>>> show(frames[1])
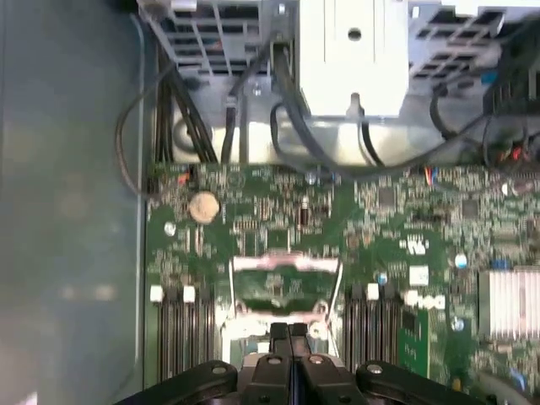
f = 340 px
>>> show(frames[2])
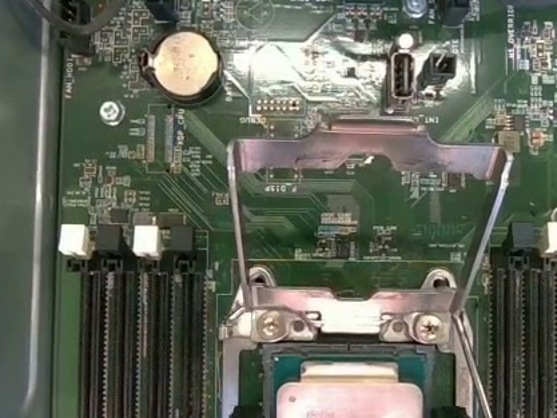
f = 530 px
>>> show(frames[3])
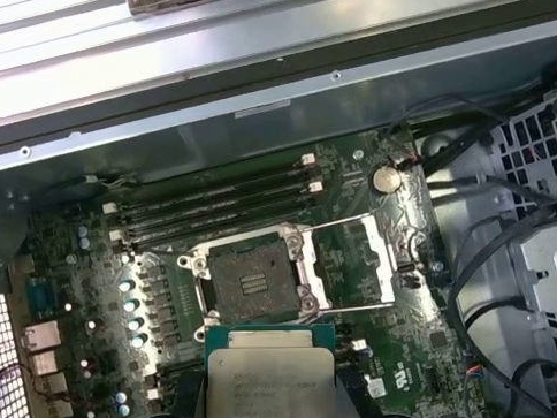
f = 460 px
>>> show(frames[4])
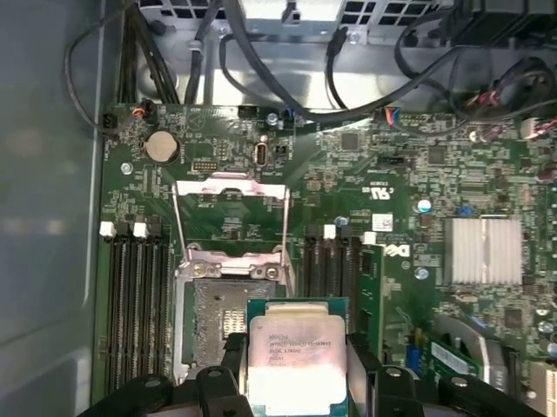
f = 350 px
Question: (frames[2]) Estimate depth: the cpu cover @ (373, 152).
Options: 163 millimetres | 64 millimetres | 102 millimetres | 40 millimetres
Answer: 163 millimetres

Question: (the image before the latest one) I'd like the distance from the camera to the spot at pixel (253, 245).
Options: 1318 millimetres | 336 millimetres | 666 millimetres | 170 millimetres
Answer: 336 millimetres

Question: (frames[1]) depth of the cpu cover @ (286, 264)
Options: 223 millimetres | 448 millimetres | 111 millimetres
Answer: 223 millimetres

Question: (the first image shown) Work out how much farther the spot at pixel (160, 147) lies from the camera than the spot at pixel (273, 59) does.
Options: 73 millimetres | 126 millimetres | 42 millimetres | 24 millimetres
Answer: 73 millimetres

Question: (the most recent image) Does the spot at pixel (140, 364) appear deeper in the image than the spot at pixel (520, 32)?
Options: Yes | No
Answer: Yes

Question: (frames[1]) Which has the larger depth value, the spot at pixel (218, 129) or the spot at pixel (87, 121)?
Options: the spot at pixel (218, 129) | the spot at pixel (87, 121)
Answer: the spot at pixel (218, 129)

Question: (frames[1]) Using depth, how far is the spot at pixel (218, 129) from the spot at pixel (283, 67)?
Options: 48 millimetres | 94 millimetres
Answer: 94 millimetres

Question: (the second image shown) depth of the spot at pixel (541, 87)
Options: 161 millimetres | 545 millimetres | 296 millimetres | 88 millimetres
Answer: 161 millimetres

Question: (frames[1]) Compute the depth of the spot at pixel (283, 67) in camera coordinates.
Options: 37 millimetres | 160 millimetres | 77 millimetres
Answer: 160 millimetres

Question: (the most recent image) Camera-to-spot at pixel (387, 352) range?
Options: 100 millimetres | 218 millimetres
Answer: 218 millimetres

